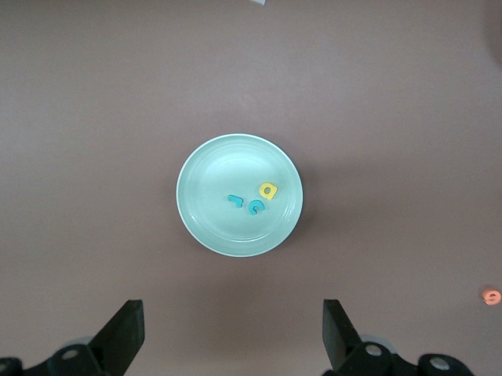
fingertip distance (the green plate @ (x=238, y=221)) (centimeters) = 33.7
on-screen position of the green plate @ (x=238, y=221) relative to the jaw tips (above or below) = above
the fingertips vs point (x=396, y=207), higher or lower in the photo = lower
